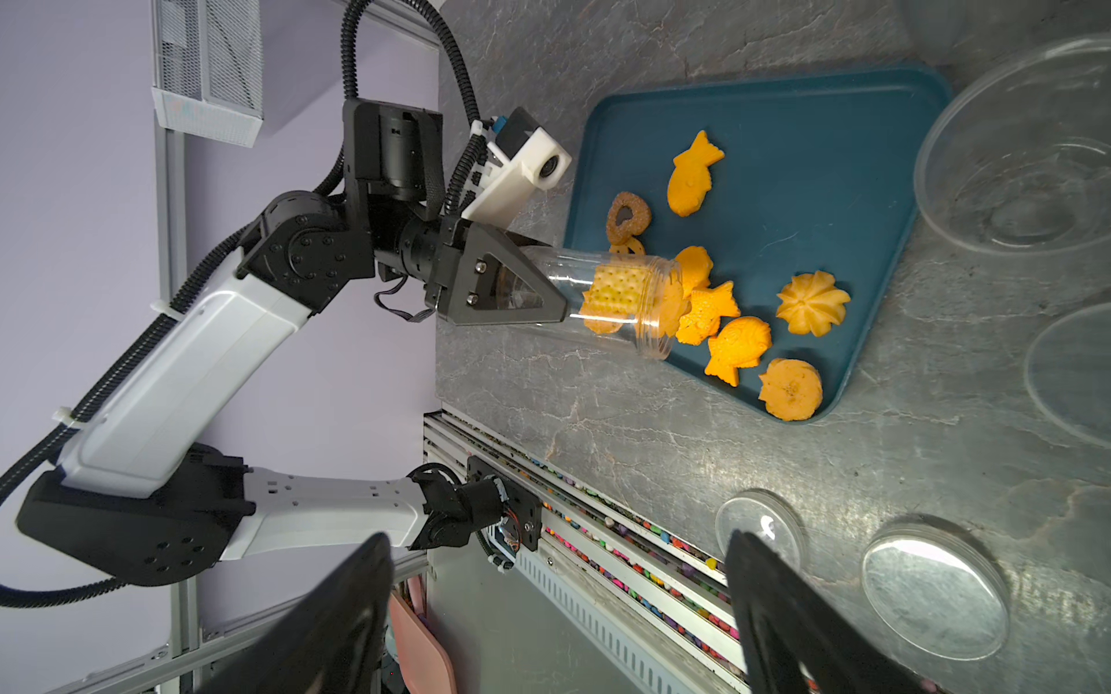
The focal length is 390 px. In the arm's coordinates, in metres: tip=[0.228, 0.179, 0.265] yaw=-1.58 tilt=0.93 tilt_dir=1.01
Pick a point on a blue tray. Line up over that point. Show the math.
Blue tray: at (808, 206)
Going straight down, the gripper lands at: (849, 411)
Offset right in the picture ≈ -0.027 m
Offset up in the picture ≈ 0.135 m
Picture right, in the arm's axes = (cos(yaw), sin(yaw)) = (cos(-1.58), sin(-1.58)) = (-0.009, -1.000)
Picture up, in the arm's axes = (-sin(yaw), cos(yaw)) = (1.000, -0.009)
Move = offset right × picture right + offset up × picture up = -0.027 × (-0.009, -1.000) + 0.135 × (1.000, -0.009) = (0.135, 0.026) m
Goal = tip + move = (0.228, 0.179) + (0.135, 0.026) = (0.363, 0.205) m
Distance to move = √(0.135² + 0.026²) = 0.137 m
Lined up already (within 0.02 m)? 0.137 ≥ 0.02, so no
